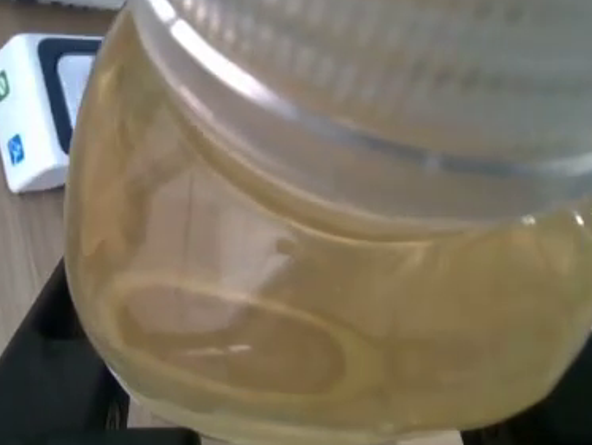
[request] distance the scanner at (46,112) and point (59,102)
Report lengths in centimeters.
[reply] The real-world distance between the scanner at (46,112) and point (59,102) is approximately 1.0 cm.
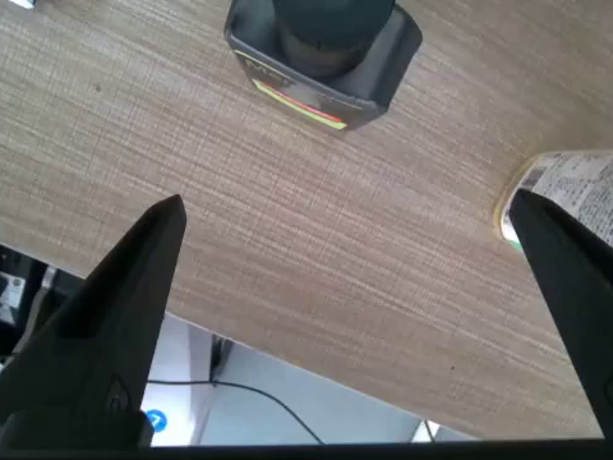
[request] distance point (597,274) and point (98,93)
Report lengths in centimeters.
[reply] The real-world distance between point (597,274) and point (98,93) is approximately 23.2 cm.
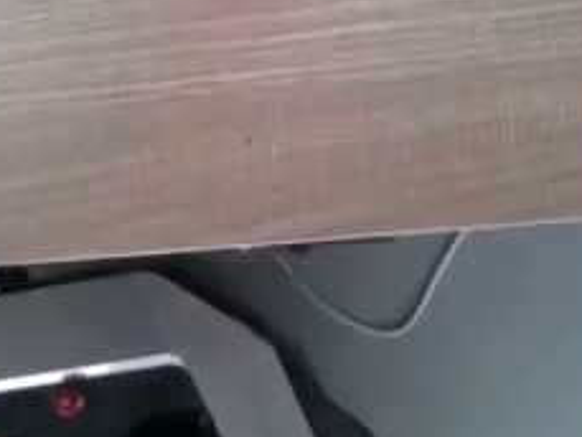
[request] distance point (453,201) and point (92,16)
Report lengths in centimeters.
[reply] The real-world distance between point (453,201) and point (92,16) is approximately 15.5 cm.
